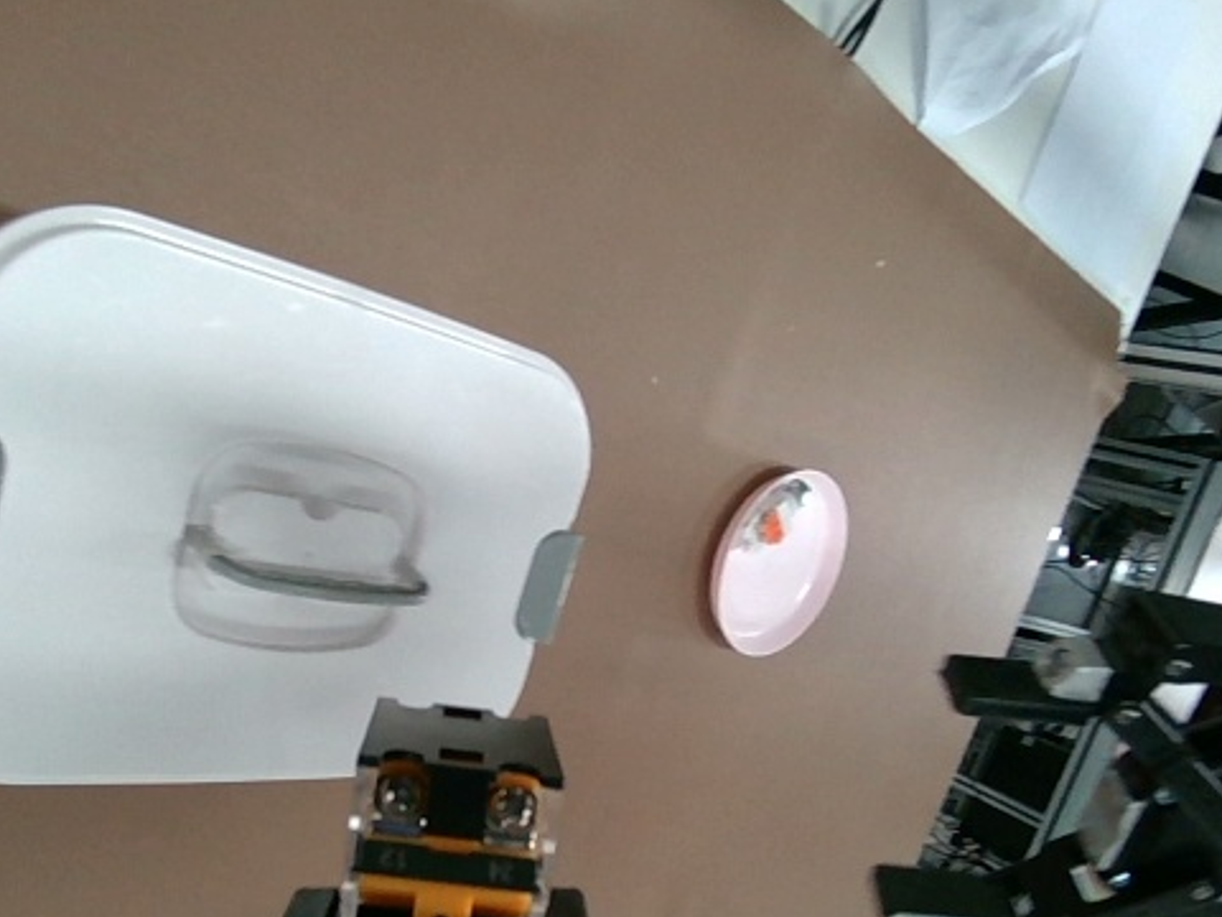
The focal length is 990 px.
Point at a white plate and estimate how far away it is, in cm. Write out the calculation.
Position in the image: (780, 551)
Opposite edges: (734, 649), (822, 474)
Apparent size = sqrt((822 - 734)^2 + (649 - 474)^2) = 196 px
Physical size: about 18.2 cm
Depth = focal length * physical size / apparent size = 990 * 18.2 / 196 = 91.9 cm
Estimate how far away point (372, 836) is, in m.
0.147
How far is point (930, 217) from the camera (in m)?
0.907
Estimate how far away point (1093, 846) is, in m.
0.395
